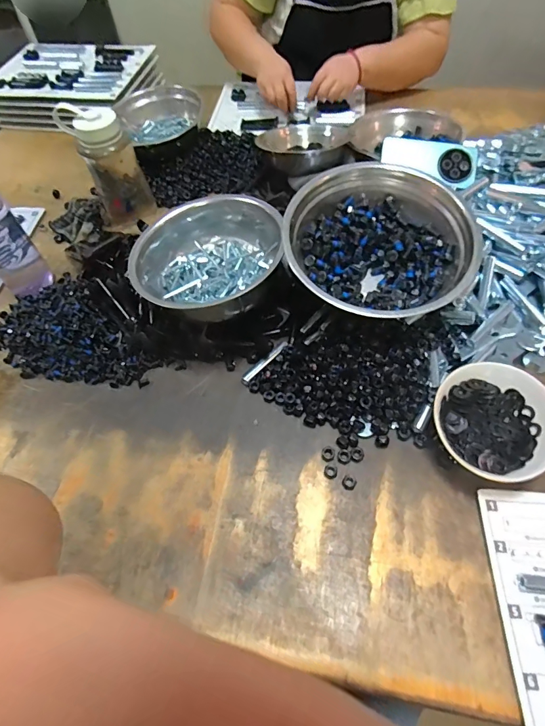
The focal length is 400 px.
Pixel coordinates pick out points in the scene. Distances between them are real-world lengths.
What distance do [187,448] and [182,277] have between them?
25.7cm

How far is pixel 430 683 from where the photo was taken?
378 millimetres

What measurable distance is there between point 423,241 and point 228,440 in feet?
1.279

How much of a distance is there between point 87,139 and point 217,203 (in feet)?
0.776

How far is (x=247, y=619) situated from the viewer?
413mm

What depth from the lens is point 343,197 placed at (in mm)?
593

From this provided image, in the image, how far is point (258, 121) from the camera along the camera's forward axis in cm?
96.5

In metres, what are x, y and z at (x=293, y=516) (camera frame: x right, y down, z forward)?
(0.024, 0.181, 0.469)

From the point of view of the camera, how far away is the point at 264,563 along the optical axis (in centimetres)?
44.3

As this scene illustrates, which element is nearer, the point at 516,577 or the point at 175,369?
the point at 516,577

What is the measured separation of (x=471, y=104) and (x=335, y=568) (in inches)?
44.35

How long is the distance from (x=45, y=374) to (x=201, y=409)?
0.809 feet

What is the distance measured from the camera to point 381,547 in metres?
0.445

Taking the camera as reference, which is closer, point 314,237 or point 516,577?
point 516,577

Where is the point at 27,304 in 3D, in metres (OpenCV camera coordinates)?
(-0.393, -0.094, 0.640)

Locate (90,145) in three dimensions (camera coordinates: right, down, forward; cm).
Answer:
(-28.7, -34.4, 62.8)

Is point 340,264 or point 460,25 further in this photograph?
point 460,25

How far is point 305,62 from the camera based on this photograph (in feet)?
3.414

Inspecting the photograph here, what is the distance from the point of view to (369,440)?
0.510 metres

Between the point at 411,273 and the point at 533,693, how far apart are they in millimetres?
473

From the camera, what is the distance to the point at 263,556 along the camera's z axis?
446 mm

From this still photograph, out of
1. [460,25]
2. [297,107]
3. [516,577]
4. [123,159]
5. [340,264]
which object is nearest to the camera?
[516,577]

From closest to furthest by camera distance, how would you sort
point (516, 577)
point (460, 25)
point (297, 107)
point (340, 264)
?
point (516, 577) < point (340, 264) < point (297, 107) < point (460, 25)
